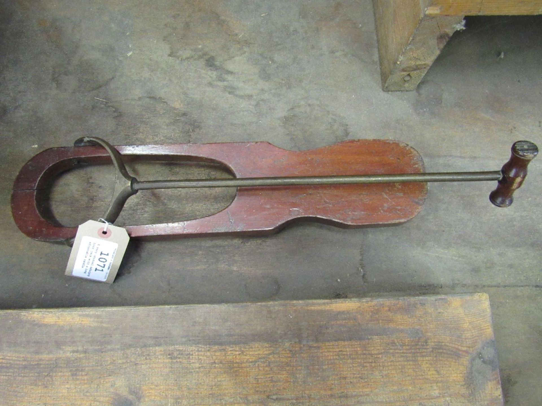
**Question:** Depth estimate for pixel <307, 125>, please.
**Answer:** 93.8cm.

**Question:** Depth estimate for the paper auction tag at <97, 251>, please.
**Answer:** 79.1cm.

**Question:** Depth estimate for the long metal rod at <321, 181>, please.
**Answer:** 78.0cm.

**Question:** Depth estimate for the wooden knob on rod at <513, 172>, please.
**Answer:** 75.7cm.

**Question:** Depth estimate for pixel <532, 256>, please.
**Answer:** 87.3cm.

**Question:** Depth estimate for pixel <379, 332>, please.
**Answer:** 73.4cm.

